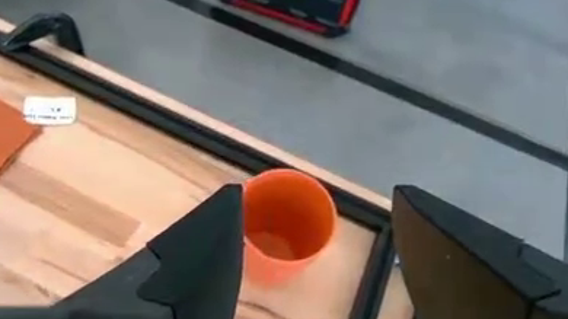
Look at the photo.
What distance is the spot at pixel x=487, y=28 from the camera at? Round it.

It's roughly 7 feet from the lens.

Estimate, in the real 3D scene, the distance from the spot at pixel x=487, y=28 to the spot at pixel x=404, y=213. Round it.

Roughly 7 feet.

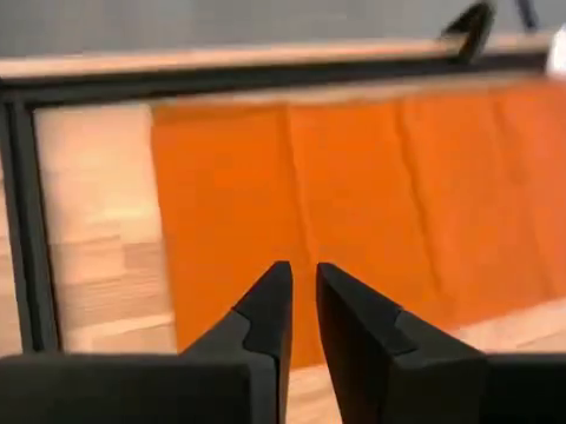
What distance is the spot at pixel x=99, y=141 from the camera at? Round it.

It's roughly 1 foot from the lens.

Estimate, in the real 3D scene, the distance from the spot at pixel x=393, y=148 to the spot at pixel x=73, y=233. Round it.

Roughly 1 foot.

